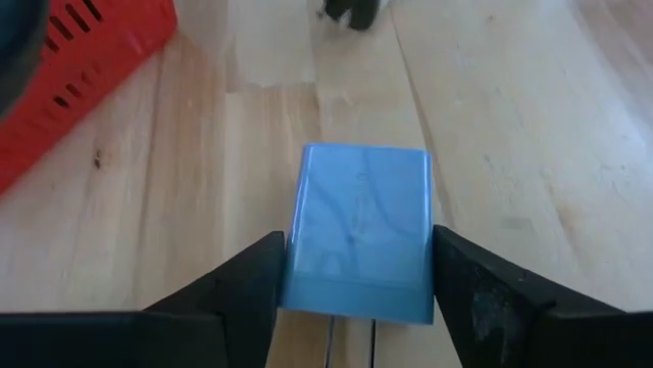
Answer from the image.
the blue block width estimate: 4.3 centimeters
distance the blue block at (357, 230) to the desk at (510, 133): 8.9 centimeters
depth of the blue block: 10.0 centimeters
